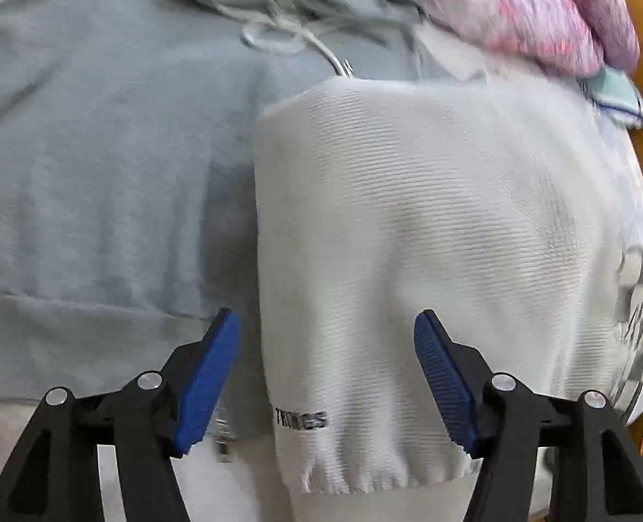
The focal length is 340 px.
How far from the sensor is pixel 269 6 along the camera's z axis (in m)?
0.236

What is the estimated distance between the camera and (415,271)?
12.9 cm

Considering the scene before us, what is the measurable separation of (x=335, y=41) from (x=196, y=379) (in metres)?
0.297

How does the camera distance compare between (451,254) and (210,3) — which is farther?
(210,3)

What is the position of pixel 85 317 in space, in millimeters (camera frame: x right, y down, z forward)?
(-127, 33, 148)

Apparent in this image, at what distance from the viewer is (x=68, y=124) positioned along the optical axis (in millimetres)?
157

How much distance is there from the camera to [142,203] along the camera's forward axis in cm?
17.2

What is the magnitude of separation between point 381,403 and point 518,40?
62.1cm

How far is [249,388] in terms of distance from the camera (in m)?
0.179

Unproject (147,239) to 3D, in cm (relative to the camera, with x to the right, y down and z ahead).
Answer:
(-9.7, -1.0, 17.0)

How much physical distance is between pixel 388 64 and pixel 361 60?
0.114 ft

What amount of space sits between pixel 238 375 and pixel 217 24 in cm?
26.0

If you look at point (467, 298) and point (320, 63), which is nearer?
point (467, 298)

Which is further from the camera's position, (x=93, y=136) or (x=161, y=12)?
(x=161, y=12)

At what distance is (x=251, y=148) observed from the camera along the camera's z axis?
20.9 cm

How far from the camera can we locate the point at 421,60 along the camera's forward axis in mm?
311

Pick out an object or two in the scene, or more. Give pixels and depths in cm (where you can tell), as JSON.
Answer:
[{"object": "white ribbed sweater", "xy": [436, 232]}, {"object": "grey hoodie", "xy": [105, 160], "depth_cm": 16.6}]

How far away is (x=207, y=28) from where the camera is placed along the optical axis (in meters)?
0.210
